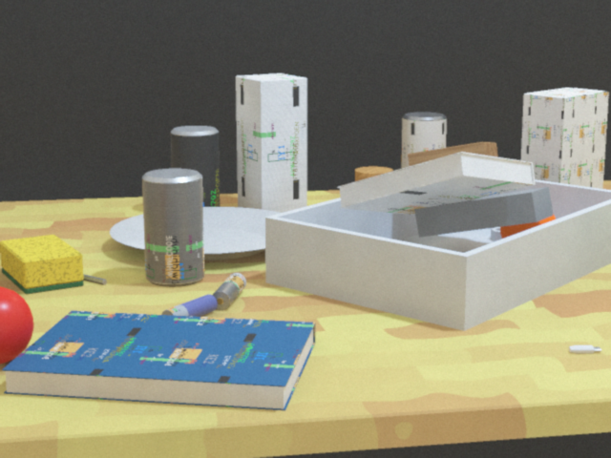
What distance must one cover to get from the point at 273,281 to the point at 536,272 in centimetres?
28.6

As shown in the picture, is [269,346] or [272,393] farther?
[269,346]

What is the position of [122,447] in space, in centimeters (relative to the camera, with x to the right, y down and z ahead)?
(-14.1, 16.8, 86.4)

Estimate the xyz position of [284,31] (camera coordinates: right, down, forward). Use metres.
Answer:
(-0.034, -0.314, 1.788)

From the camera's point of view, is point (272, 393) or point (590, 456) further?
point (590, 456)

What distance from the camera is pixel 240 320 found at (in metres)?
1.06

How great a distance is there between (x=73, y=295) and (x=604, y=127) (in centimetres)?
74.0

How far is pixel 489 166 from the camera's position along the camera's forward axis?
3.867ft

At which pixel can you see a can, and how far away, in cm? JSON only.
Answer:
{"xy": [173, 227], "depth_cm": 121.9}

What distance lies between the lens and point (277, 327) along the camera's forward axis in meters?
1.04

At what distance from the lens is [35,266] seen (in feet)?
3.97

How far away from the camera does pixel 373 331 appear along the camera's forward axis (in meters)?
1.09

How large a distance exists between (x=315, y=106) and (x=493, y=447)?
704 millimetres

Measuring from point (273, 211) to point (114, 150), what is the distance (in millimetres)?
396

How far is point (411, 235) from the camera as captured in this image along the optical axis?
57.09 inches

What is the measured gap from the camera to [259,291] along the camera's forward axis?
48.13 inches

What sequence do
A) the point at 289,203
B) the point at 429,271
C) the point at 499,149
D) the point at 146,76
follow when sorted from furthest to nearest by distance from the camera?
1. the point at 499,149
2. the point at 146,76
3. the point at 289,203
4. the point at 429,271

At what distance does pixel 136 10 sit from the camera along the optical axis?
174.4 centimetres

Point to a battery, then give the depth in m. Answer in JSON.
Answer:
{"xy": [194, 307], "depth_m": 1.120}
